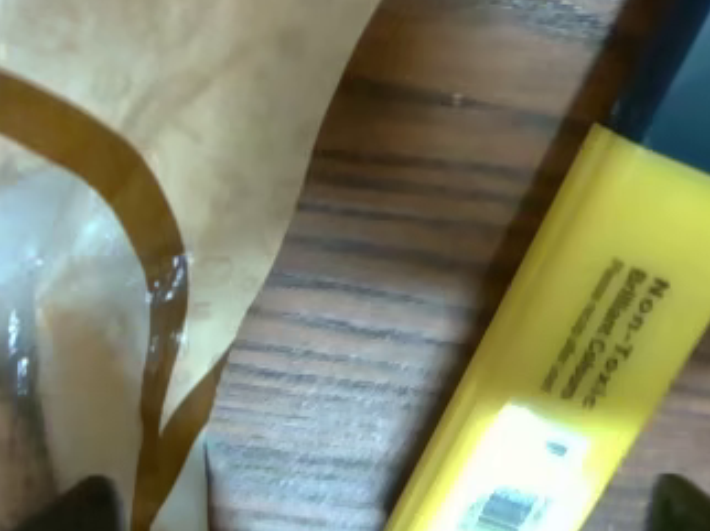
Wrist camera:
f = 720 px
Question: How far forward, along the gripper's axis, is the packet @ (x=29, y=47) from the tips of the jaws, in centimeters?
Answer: about 2.2 cm

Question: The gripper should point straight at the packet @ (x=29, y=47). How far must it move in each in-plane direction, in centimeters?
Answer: left 4.2 cm; up 5.8 cm

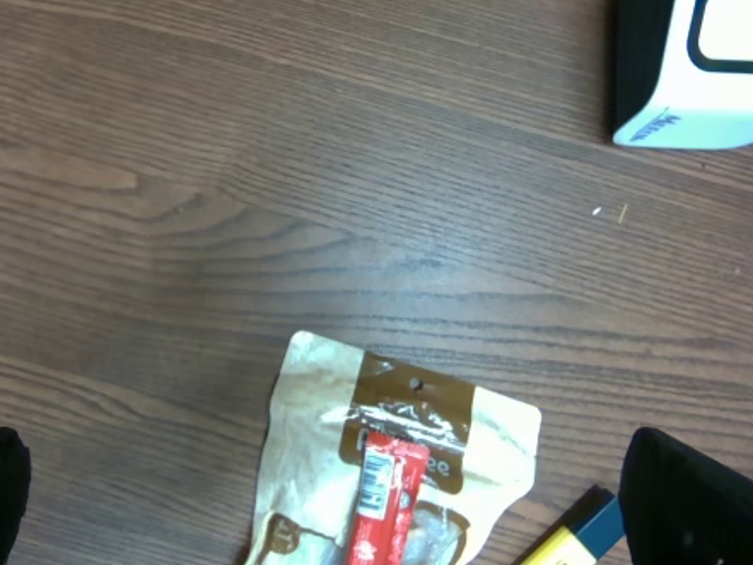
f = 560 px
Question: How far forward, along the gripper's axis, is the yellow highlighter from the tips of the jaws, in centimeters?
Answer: about 14.1 cm

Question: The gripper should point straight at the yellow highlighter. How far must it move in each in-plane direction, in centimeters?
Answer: right 14.8 cm; down 20.8 cm

